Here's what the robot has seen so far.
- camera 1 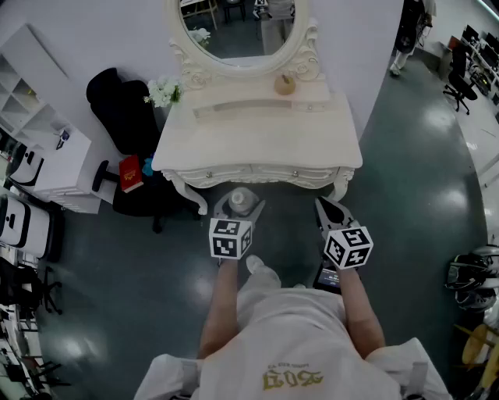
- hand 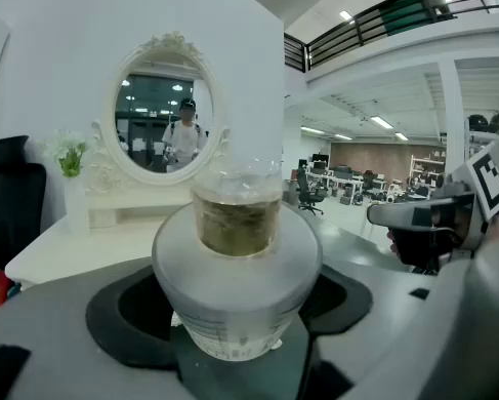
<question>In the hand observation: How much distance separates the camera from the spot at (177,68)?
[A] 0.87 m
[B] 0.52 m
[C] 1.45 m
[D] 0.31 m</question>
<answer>[B]</answer>
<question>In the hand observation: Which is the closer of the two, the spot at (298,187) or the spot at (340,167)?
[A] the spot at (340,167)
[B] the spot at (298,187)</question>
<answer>[B]</answer>
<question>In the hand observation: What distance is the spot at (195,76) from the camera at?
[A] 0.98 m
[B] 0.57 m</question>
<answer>[B]</answer>
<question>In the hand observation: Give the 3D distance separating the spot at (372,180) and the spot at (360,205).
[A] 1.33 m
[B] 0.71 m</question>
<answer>[A]</answer>
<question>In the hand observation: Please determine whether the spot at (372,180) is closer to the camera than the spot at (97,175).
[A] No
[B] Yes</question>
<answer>[A]</answer>
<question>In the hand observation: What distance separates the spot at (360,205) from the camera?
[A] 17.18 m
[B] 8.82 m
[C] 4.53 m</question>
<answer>[C]</answer>
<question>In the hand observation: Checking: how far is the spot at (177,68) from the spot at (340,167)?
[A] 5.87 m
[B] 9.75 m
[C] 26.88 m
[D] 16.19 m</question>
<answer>[A]</answer>
